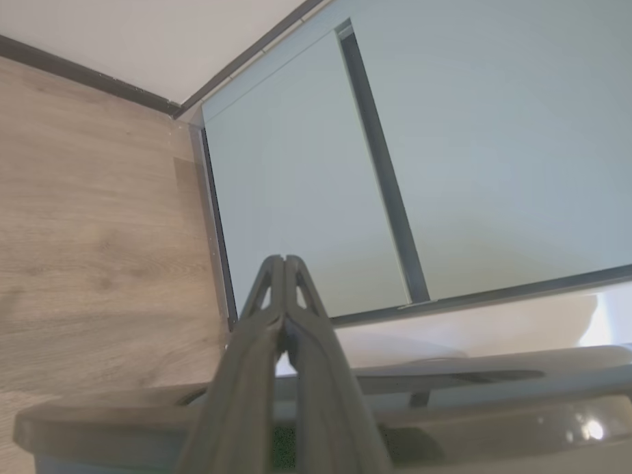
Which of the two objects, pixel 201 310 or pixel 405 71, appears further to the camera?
pixel 201 310

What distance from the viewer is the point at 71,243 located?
582mm

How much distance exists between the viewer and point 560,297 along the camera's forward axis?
41.1 cm

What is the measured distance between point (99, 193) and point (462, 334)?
69.8cm

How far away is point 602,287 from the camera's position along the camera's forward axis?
1.271 feet

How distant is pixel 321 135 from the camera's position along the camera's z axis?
0.619m

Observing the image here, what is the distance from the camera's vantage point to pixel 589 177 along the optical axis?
0.395 m

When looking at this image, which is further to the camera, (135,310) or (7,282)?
(135,310)

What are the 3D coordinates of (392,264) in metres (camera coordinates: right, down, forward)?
(0.118, 0.042, 0.532)

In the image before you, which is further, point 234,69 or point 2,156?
point 234,69

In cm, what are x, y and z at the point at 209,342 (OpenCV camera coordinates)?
(-25.1, 24.8, 78.6)

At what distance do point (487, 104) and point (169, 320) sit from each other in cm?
70.5

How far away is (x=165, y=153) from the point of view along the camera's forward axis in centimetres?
81.9

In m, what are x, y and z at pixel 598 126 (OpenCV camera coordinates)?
(0.326, -0.128, 0.391)

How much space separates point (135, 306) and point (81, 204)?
0.226m

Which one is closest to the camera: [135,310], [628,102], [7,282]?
[628,102]

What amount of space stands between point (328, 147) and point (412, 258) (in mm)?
248

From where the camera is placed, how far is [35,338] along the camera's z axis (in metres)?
0.501

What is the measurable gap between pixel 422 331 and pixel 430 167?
0.785 feet

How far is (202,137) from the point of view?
2.715ft

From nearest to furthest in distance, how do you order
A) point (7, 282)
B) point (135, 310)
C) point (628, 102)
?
point (628, 102) → point (7, 282) → point (135, 310)

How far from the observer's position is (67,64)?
655 millimetres

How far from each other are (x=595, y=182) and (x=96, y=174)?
0.817 m
